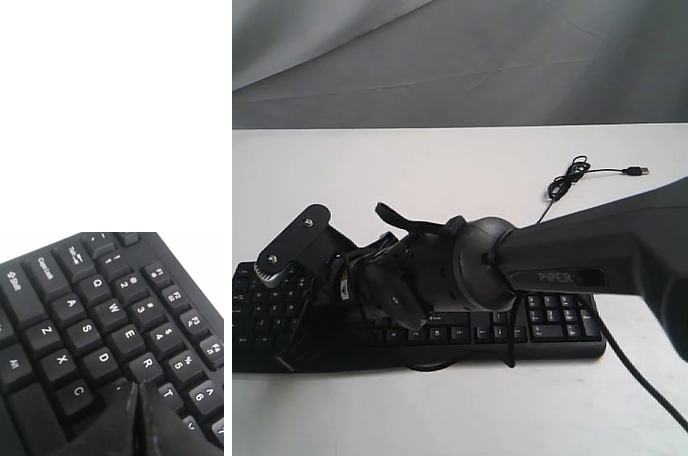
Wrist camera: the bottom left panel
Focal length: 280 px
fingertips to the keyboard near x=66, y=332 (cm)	6.1
